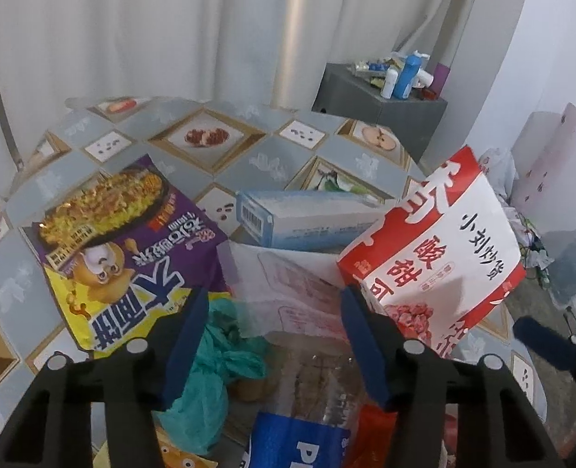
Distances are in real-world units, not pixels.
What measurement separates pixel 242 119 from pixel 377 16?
0.972 metres

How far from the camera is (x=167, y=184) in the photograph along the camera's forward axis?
0.926 feet

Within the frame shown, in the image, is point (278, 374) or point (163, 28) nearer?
point (278, 374)

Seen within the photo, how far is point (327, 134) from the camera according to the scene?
436 millimetres

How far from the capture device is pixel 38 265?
0.635ft

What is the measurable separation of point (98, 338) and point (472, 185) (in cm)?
28.9

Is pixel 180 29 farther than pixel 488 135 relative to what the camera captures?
No

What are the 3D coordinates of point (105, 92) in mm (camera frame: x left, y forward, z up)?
(663, 794, 515)

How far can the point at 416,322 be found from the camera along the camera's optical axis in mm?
220

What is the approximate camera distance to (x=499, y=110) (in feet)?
3.355

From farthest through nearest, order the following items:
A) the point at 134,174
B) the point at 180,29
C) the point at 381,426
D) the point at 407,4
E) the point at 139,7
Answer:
the point at 407,4, the point at 180,29, the point at 139,7, the point at 134,174, the point at 381,426

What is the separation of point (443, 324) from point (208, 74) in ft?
3.450

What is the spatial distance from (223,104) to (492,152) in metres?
1.457

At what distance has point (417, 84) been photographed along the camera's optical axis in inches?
38.63

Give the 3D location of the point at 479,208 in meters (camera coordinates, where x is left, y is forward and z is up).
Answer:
(-0.141, 0.174, 0.017)

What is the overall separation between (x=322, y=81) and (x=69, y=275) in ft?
3.505

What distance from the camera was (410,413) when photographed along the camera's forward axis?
52 millimetres

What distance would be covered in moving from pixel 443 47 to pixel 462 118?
0.400 metres

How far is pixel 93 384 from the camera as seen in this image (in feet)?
0.191

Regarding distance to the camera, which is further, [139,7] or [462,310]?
[139,7]

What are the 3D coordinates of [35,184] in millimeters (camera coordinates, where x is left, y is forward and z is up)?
(317, 250, 59)

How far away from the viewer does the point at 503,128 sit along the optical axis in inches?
44.30

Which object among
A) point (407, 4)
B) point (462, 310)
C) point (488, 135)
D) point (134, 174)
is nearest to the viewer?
point (462, 310)
